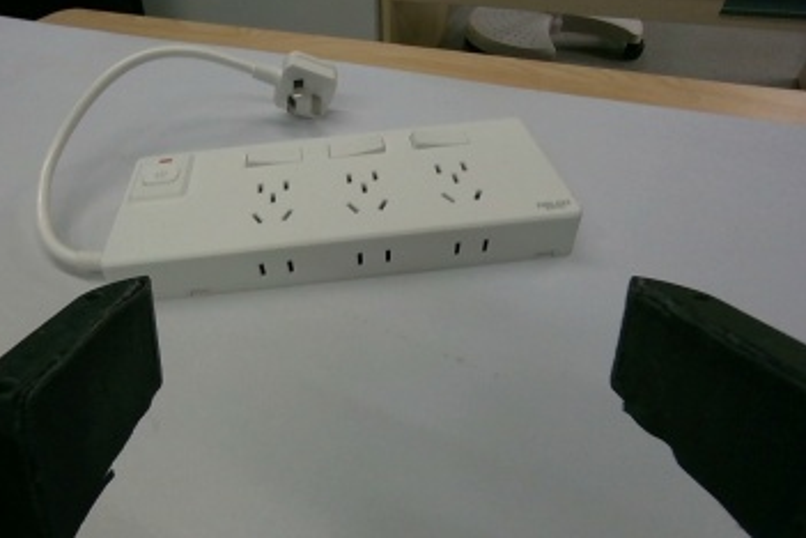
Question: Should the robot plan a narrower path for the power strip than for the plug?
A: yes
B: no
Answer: B

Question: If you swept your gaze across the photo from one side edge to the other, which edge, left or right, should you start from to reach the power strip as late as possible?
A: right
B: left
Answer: A

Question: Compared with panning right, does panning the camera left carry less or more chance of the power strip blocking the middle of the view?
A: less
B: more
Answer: B

